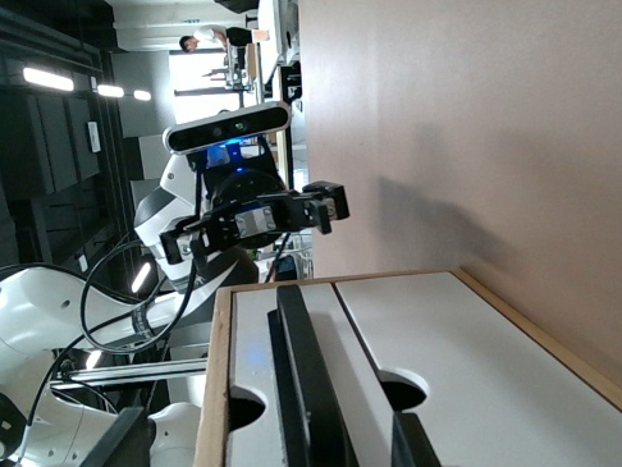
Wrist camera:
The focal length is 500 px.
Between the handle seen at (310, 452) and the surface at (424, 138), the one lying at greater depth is the surface at (424, 138).
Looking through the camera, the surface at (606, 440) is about 19.2cm away.
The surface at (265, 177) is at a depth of 43.1cm.
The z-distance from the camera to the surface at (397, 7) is 53.5cm.
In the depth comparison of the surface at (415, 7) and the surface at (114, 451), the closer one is the surface at (114, 451).
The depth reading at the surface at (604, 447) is 18.9cm.
